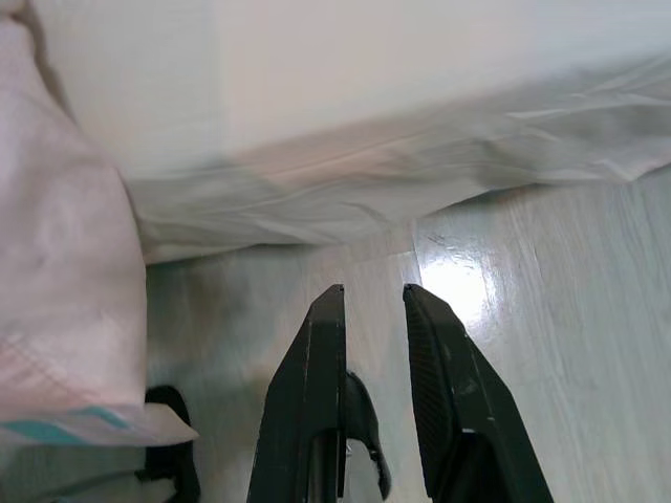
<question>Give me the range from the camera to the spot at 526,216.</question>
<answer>around 23.9 in</answer>
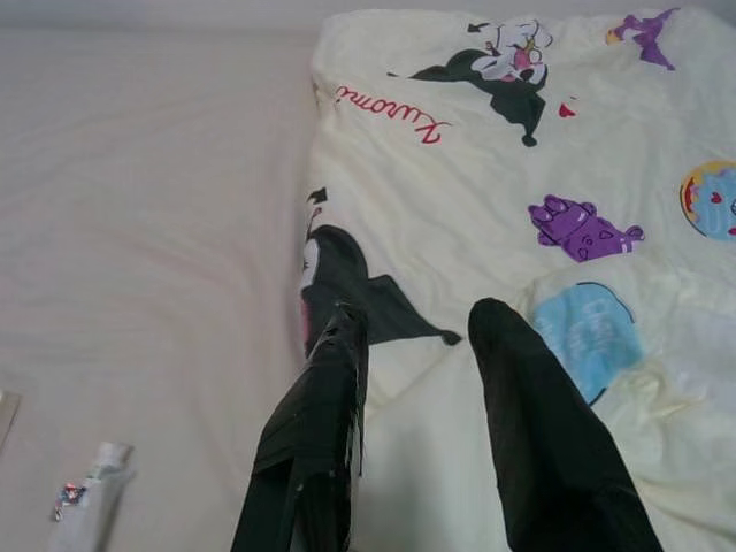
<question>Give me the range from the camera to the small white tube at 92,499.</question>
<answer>around 8.4 in</answer>
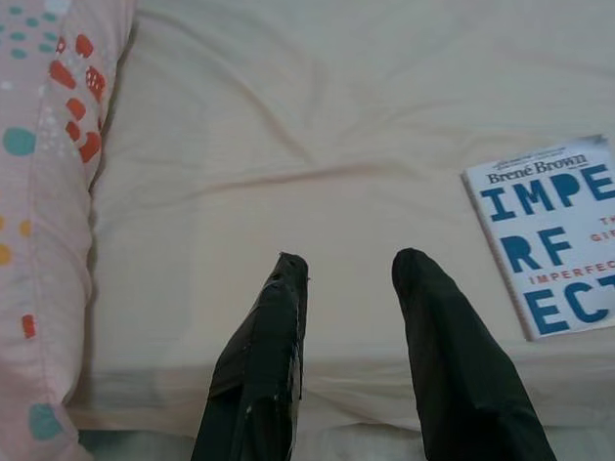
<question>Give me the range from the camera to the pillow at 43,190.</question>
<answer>around 9.5 in</answer>
